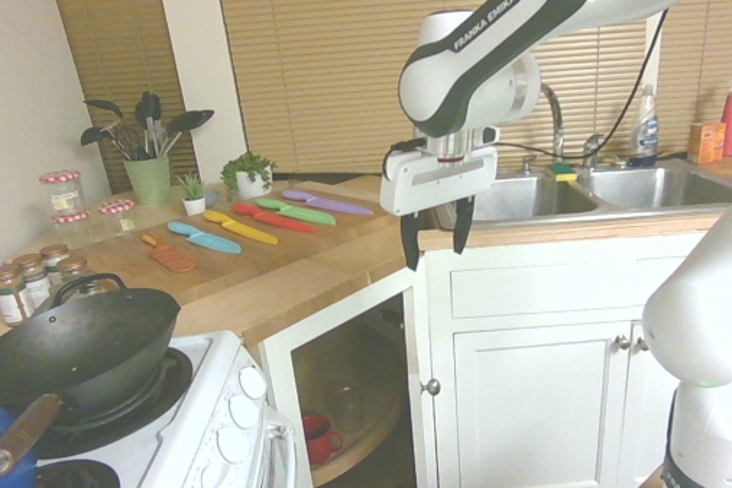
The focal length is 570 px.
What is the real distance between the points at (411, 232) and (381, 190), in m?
0.080
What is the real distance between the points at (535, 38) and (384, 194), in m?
0.309
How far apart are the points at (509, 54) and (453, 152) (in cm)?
22.9
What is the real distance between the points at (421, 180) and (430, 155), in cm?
3.5
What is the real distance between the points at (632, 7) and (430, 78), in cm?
20.6
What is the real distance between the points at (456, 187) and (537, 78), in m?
0.203
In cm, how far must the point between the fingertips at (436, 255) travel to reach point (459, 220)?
6.4
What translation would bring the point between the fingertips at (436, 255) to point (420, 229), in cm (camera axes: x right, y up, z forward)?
-2.6, 3.8, -5.8
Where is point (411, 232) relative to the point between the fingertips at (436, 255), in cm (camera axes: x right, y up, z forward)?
-3.9, 3.3, -6.2
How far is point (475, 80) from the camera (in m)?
0.585
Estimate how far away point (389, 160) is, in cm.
75.7
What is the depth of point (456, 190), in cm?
83.5
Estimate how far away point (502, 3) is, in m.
0.542
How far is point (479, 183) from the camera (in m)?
0.860
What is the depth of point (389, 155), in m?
0.755
